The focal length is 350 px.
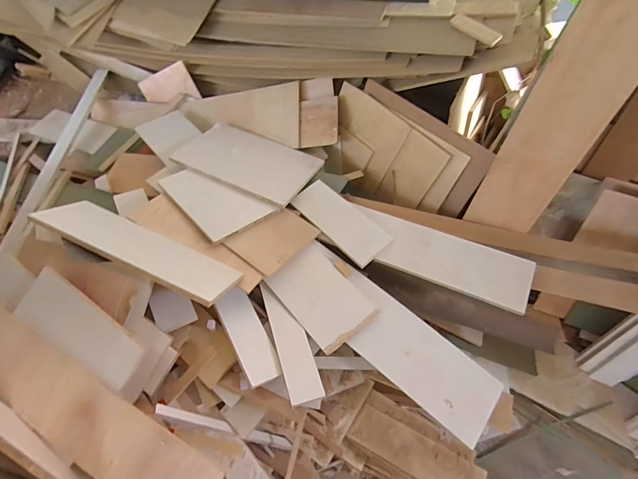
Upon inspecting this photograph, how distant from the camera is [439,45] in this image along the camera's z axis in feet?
4.139

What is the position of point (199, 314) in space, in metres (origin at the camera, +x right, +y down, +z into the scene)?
(-0.349, 0.219, 1.041)

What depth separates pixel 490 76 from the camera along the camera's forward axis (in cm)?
164.2

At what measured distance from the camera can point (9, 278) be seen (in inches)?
38.49

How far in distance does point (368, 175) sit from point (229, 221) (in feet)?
2.016

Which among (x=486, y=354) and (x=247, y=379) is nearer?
(x=247, y=379)

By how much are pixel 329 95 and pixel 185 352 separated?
1.112m

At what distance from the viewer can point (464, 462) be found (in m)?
1.073

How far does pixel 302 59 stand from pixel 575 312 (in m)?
1.624

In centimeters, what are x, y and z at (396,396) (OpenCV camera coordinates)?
(26.9, 54.3, 122.4)

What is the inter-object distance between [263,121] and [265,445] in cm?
120.0

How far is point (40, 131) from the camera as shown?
5.890ft

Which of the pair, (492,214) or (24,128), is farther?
(24,128)

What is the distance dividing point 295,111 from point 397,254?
2.469ft

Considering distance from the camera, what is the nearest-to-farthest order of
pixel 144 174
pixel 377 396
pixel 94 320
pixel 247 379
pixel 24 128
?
1. pixel 94 320
2. pixel 247 379
3. pixel 377 396
4. pixel 144 174
5. pixel 24 128

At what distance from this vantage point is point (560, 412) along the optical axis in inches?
49.49

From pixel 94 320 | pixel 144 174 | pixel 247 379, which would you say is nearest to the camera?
pixel 94 320

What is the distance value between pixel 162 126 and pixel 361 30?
2.984ft

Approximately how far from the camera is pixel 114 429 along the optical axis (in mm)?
838

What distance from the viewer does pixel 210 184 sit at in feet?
4.154

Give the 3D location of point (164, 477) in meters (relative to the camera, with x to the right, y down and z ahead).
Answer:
(-0.349, 0.538, 0.802)

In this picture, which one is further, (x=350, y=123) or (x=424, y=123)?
(x=350, y=123)

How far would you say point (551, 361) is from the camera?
1.314 metres
